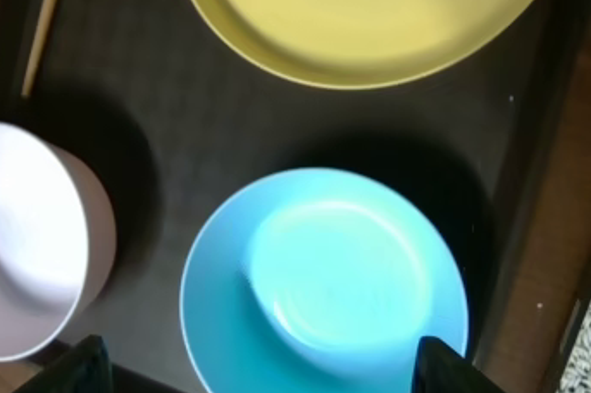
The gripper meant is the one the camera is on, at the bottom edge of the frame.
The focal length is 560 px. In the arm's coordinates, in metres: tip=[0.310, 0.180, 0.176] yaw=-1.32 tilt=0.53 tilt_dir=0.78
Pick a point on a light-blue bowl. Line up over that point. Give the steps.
Light-blue bowl: at (323, 280)
Spot straight below the gripper: (363, 265)
Offset right in the picture: about -0.020 m
Offset up in the picture: about -0.008 m
Picture right, in the arm's axes = (cos(yaw), sin(yaw)) = (cos(-1.32), sin(-1.32)) = (0.248, -0.969)
Picture up, in the arm's axes = (-sin(yaw), cos(yaw)) = (0.969, 0.248)
Move = offset right * picture right + offset up * picture up = -0.020 * (0.248, -0.969) + (-0.008) * (0.969, 0.248) = (-0.013, 0.017) m
Target = tip + move = (0.310, 0.180) + (-0.013, 0.017) = (0.297, 0.197) m
Distance to move = sqrt((-0.013)^2 + 0.017^2) = 0.021 m
Already lined up (within 0.02 m)? 0.021 >= 0.02, so no
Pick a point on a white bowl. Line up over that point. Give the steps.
White bowl: at (6, 219)
Spot straight below the gripper: (363, 265)
Offset right in the picture: about -0.207 m
Offset up in the picture: about 0.017 m
Picture right, in the arm's axes = (cos(yaw), sin(yaw)) = (cos(-1.32), sin(-1.32)) = (0.248, -0.969)
Picture up, in the arm's axes = (-sin(yaw), cos(yaw)) = (0.969, 0.248)
Move = offset right * picture right + offset up * picture up = -0.207 * (0.248, -0.969) + 0.017 * (0.969, 0.248) = (-0.035, 0.205) m
Target = tip + move = (0.310, 0.180) + (-0.035, 0.205) = (0.275, 0.385) m
Distance to move = sqrt((-0.035)^2 + 0.205^2) = 0.208 m
Already lined up (within 0.02 m)? 0.208 >= 0.02, so no
